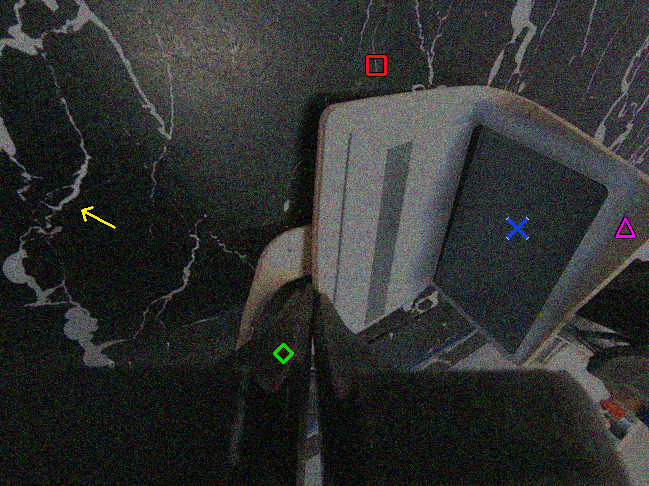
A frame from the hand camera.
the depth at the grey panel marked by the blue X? 15.8 centimeters
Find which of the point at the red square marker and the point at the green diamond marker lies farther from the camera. The point at the red square marker
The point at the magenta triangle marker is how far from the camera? 12.5 centimeters
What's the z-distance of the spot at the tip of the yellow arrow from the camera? 9.4 centimeters
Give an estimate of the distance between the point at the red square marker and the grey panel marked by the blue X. 8.8 centimeters
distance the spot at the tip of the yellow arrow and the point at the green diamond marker 5.8 centimeters
